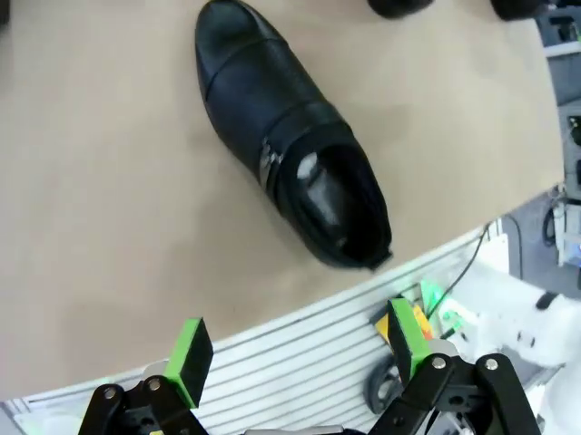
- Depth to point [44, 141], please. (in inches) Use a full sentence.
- Point [44, 141] has a depth from the camera of 9.8 inches.
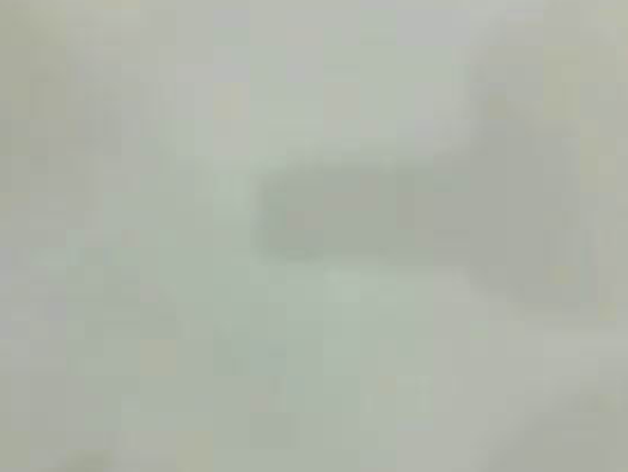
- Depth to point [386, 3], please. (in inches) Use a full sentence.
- Point [386, 3] has a depth from the camera of 10.8 inches.
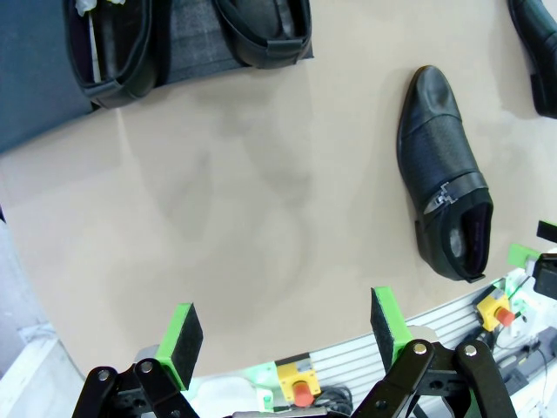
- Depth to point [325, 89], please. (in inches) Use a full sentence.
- Point [325, 89] has a depth from the camera of 13.9 inches.
